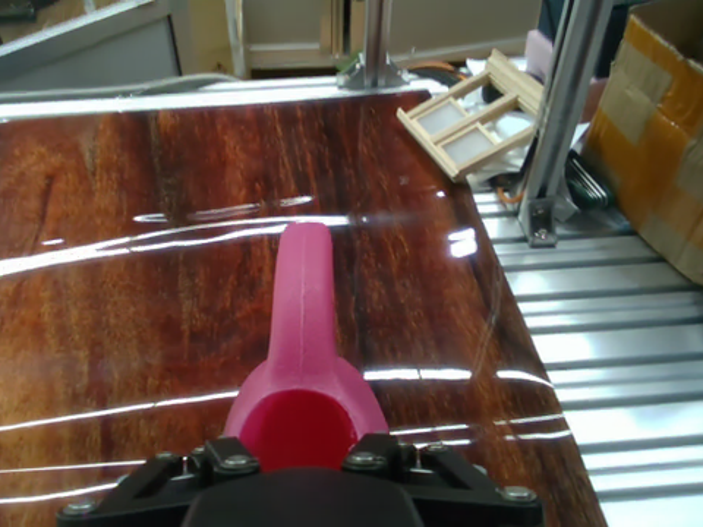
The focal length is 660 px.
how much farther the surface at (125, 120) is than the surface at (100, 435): 12 in
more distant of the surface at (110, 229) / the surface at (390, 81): The surface at (390, 81)
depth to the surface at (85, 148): 32 in
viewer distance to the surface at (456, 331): 25 in
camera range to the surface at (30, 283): 26 in
